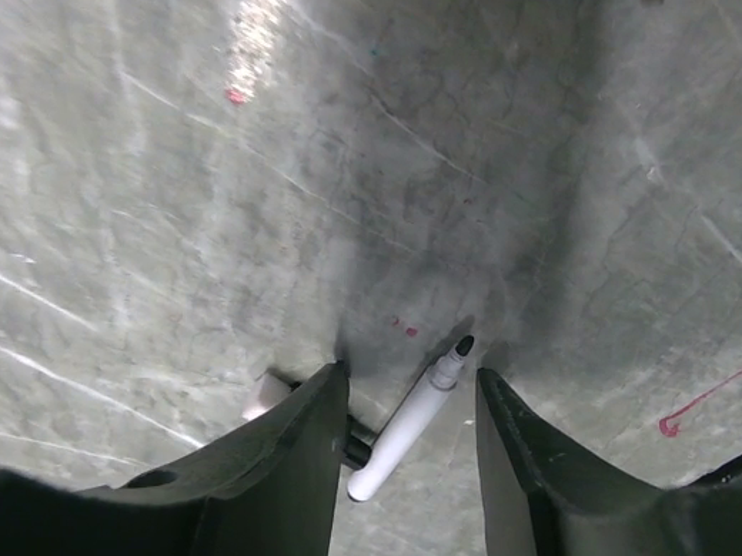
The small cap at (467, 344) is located 0.02 metres from the end effector's fingertips.
